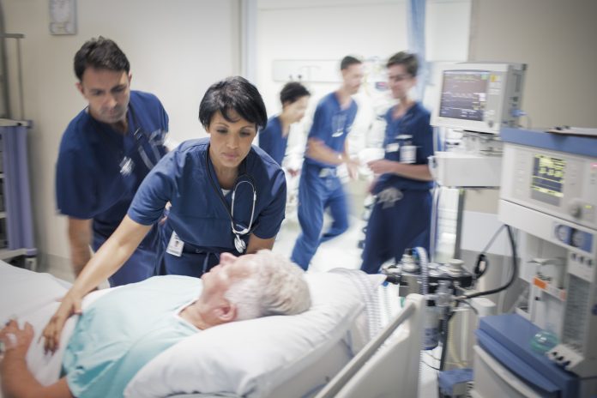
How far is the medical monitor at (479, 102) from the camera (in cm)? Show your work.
Edges: (436, 99), (521, 99)
Physical size ~ 32.6 cm
Size in pixels = 521 - 436 = 85 px
Focal length ~ 510 px
Depth = focal length * physical size / size in pixels = 510 * 32.6 / 85 = 195.6 cm
